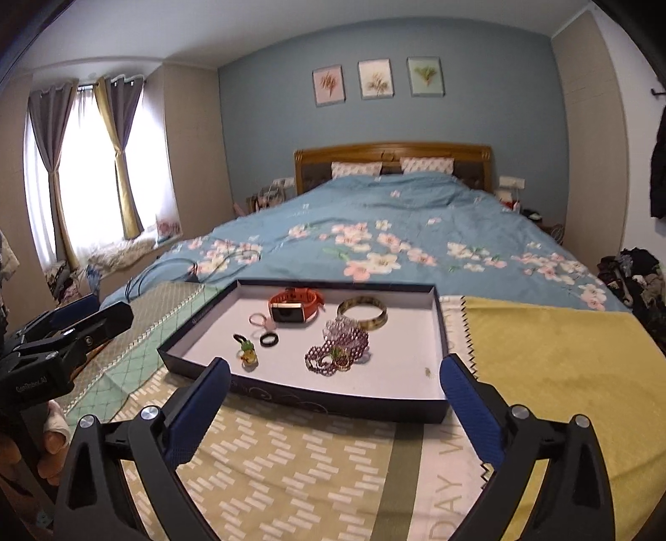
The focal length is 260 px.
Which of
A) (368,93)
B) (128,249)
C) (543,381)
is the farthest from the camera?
(368,93)

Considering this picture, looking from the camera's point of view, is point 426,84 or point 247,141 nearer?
point 426,84

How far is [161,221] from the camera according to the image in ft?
7.457

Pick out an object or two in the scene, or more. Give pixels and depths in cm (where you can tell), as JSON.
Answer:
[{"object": "clear bead bracelet", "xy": [339, 327]}, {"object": "orange smartwatch", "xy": [295, 307], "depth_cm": 31.0}, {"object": "shallow dark-rimmed tray", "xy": [315, 402], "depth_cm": 18.7}, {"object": "tortoiseshell bangle", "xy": [363, 313]}, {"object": "pink ring", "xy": [259, 319]}, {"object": "purple bead bracelet", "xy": [336, 352]}]

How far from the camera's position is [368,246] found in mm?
725

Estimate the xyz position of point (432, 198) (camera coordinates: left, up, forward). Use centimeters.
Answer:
(-64.0, 47.5, 154.3)

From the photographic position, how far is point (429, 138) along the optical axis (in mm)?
1949

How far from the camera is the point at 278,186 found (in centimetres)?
262.0

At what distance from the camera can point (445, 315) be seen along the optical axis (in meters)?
0.304

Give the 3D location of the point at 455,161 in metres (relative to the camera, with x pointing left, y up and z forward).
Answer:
(-1.008, 0.922, 1.835)

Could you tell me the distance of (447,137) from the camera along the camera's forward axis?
6.184ft

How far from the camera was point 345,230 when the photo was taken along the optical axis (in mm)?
846

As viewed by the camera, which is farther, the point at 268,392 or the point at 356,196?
the point at 356,196

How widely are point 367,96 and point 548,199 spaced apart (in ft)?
6.296

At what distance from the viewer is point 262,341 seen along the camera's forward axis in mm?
289

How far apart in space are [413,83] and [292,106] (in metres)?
1.199

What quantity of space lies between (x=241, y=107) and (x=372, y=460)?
317.6 cm

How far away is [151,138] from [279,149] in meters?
1.412
